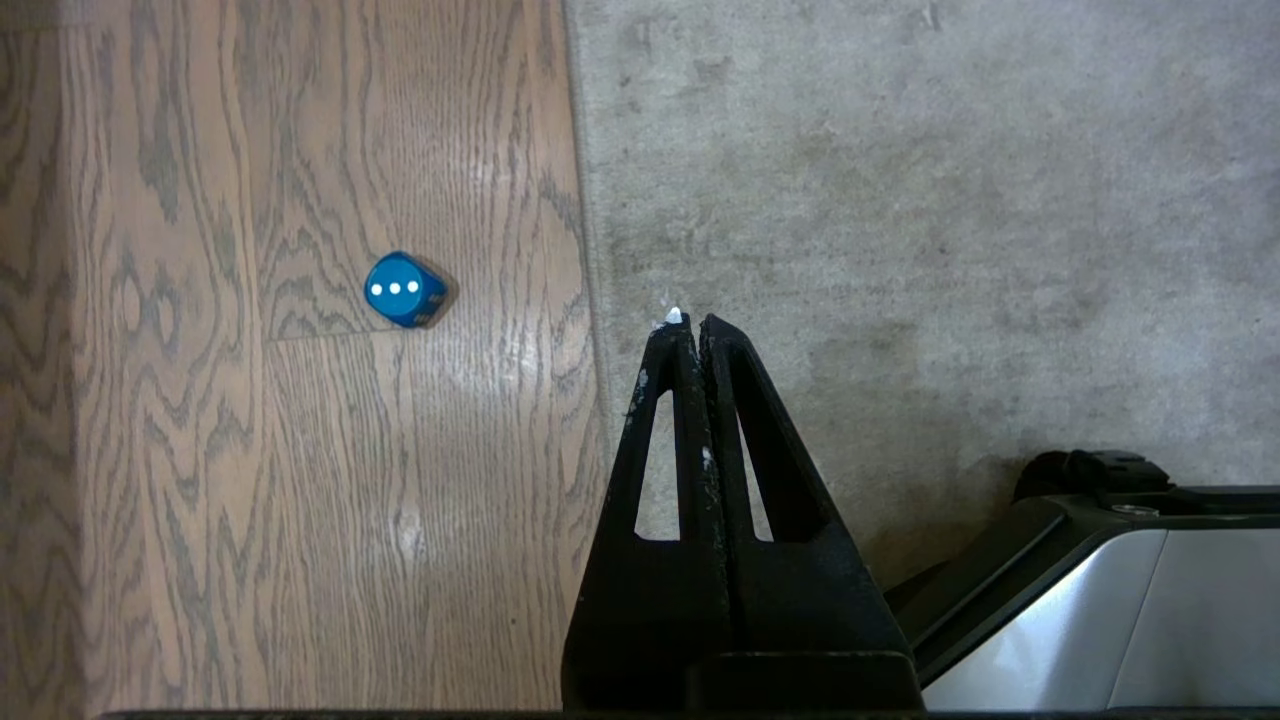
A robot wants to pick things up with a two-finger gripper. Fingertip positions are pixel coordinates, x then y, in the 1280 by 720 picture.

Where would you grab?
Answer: [[360, 282], [458, 306]]

